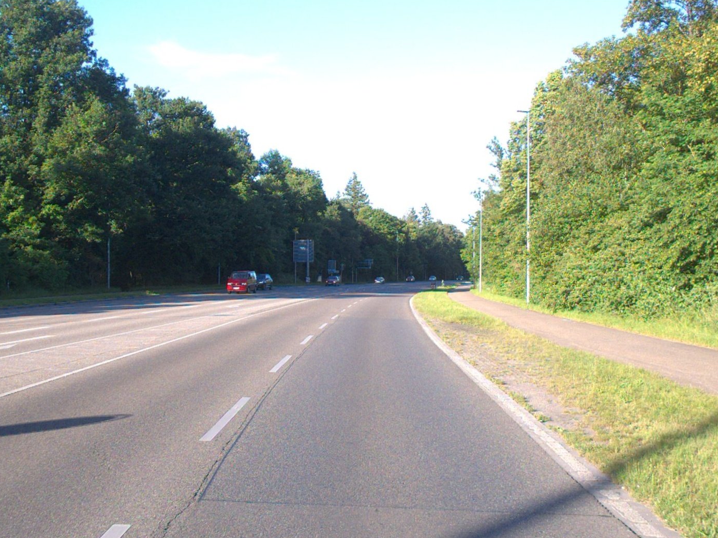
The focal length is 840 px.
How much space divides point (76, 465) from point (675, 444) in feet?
17.9

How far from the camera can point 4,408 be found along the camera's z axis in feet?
31.7

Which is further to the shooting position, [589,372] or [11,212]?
[11,212]

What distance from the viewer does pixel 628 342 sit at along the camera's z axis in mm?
21524

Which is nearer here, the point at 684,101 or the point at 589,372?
the point at 589,372

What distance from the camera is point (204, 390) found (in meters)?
11.6

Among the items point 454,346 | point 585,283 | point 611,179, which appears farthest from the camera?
point 611,179

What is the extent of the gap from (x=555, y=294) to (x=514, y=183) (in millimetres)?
19466

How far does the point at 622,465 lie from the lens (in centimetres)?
723

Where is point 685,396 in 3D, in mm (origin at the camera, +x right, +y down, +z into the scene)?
(4411, 1639, 11515)

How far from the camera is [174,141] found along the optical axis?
7666 cm

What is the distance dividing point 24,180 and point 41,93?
21.8ft

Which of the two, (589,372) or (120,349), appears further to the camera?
(120,349)

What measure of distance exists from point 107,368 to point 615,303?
19713 millimetres

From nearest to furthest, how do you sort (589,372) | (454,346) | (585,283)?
(589,372) < (454,346) < (585,283)

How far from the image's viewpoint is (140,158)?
64.2 m

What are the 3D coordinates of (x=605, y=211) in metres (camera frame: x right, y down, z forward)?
(10.88, -2.44, 37.55)

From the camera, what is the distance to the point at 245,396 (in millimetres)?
11081

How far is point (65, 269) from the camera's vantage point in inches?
2427

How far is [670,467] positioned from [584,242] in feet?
99.6

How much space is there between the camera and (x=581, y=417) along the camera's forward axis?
10.2 m

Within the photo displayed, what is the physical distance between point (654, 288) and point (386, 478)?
22188 mm

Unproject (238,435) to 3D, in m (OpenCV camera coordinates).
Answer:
(-1.22, 1.61, 8.42)
